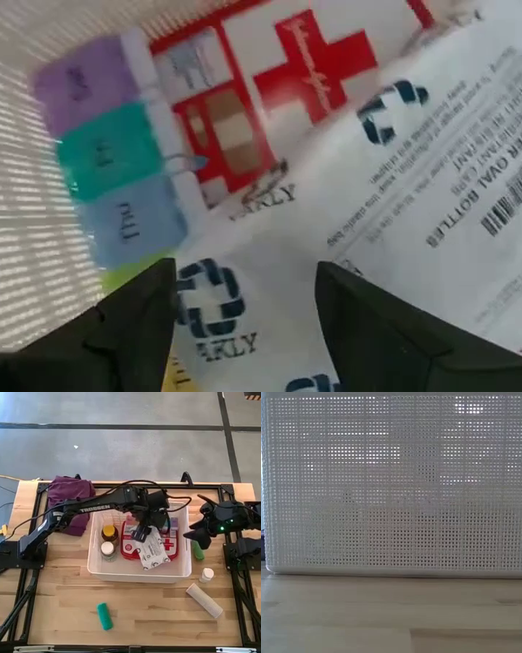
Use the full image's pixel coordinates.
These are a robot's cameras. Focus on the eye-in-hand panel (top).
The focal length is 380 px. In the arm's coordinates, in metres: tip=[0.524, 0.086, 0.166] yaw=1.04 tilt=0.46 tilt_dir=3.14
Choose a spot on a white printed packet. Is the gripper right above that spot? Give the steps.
White printed packet: pixel (403, 201)
Going straight down, the gripper lands at: (252, 280)
Error right in the image ≈ 0.044 m
Error up in the image ≈ 0.024 m
Image right, in the arm's axes = (cos(yaw), sin(yaw)) = (cos(1.04), sin(1.04)) = (0.506, 0.862)
Image up, in the arm's axes = (-sin(yaw), cos(yaw)) = (-0.862, 0.506)
Move = error right × image right + error up × image up = 0.044 × (0.506, 0.862) + 0.024 × (-0.862, 0.506) = (0.002, 0.050) m
Goal = tip + move = (0.524, 0.086) + (0.002, 0.050) = (0.526, 0.136) m
Distance to move = √(0.002² + 0.050²) = 0.050 m
Lined up (within 0.02 m)? 0.050 ≥ 0.02, so no
